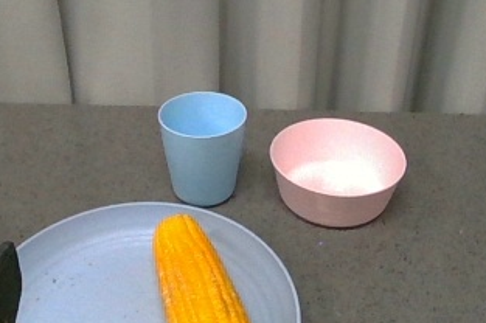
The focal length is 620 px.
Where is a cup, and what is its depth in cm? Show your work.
Position in the image: (202, 123)
Edges: (165, 149), (241, 149)
Size in pixels = 241 − 165 = 76 px
True size ≈ 6.5 cm
Depth = focal length × true size / size in pixels = 620 × 6.5 / 76 = 53.0 cm
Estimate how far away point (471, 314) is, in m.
0.448
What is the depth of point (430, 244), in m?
0.514
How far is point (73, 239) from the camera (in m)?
0.496
